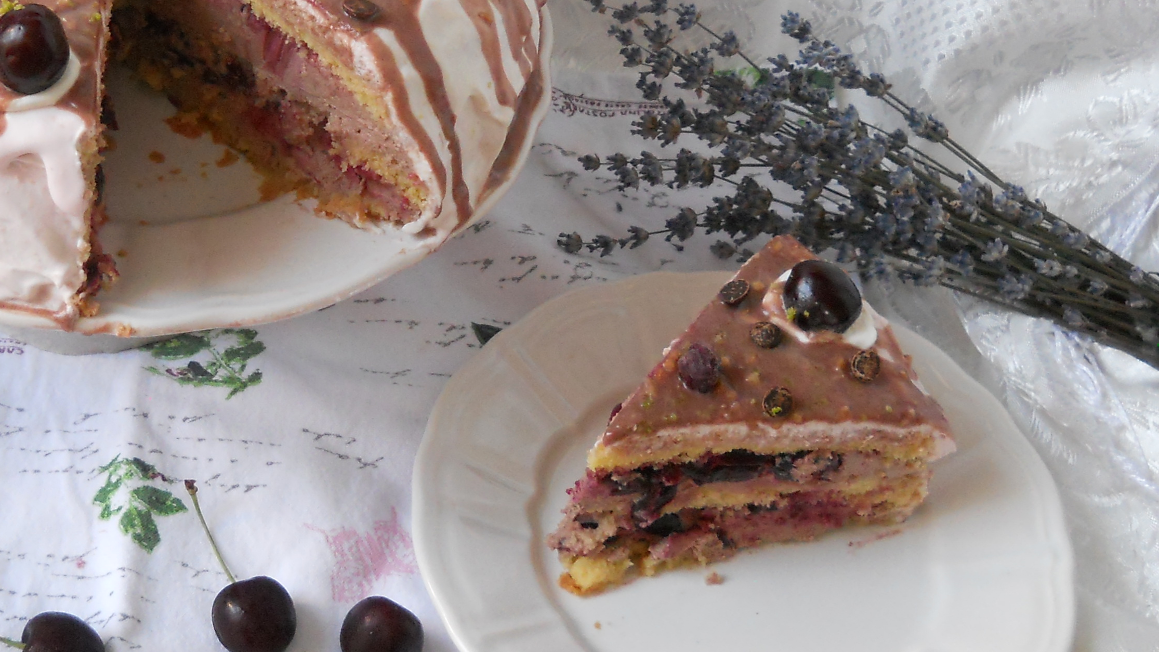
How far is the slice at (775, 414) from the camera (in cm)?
61.3
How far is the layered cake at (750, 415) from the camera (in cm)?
61.3
